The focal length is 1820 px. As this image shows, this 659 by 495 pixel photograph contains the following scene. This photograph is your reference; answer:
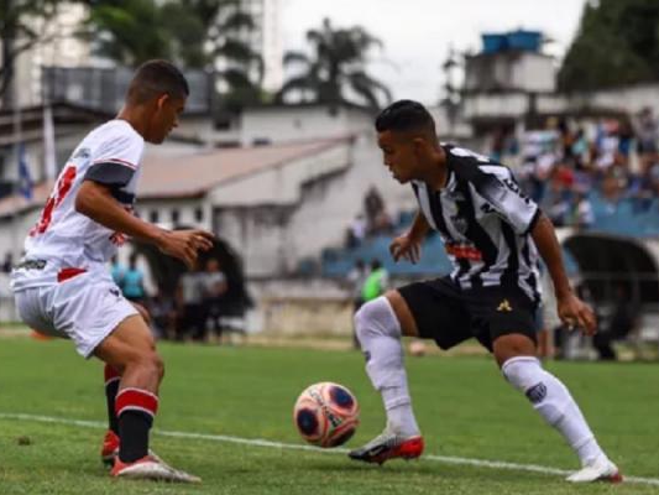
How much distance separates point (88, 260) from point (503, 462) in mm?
3375

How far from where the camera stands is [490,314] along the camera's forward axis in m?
9.84

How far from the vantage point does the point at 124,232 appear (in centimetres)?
872

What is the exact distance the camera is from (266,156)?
193ft

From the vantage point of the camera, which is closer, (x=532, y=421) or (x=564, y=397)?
(x=564, y=397)

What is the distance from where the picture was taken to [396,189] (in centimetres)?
5606

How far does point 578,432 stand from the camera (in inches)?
375

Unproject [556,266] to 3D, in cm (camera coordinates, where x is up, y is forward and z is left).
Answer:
(-10, 957, -120)

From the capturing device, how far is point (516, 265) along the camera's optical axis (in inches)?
390

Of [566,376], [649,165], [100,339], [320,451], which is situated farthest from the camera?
[649,165]

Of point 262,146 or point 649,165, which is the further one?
point 262,146

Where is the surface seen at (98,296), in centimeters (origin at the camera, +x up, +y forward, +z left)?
(-24, 898, 114)

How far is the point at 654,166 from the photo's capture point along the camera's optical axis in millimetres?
42253

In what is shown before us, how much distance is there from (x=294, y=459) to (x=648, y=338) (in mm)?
23234

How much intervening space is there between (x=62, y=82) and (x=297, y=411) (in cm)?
7087

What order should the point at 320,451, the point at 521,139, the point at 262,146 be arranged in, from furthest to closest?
the point at 262,146 → the point at 521,139 → the point at 320,451

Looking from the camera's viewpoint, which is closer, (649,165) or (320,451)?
(320,451)

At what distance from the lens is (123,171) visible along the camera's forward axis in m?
8.86

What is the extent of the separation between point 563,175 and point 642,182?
2289 mm

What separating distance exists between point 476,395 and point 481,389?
4.08 ft

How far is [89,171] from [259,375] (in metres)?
13.8

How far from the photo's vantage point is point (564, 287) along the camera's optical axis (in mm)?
9652

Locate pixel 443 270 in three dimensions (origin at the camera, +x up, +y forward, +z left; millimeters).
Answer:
(-525, 41772, -2613)
